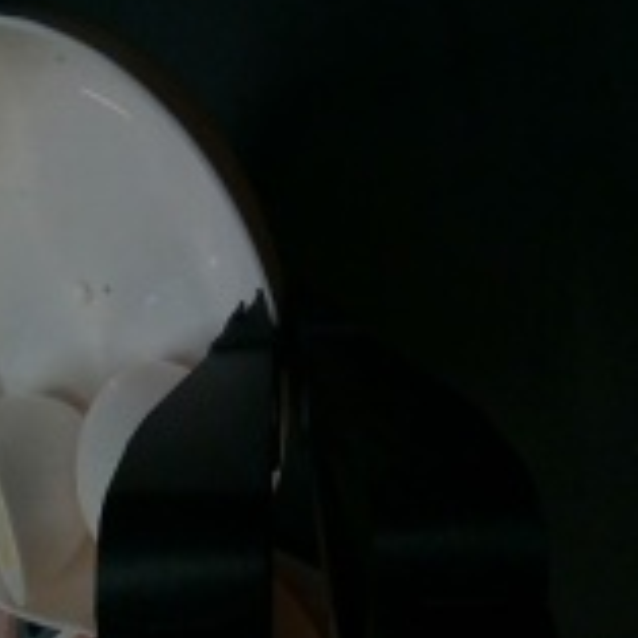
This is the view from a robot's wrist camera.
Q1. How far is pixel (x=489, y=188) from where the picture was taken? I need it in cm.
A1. 21.0 cm

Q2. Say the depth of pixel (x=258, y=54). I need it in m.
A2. 0.217 m

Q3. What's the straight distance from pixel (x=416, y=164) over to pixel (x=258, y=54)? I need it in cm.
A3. 6.1 cm

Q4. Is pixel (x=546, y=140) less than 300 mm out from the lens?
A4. yes

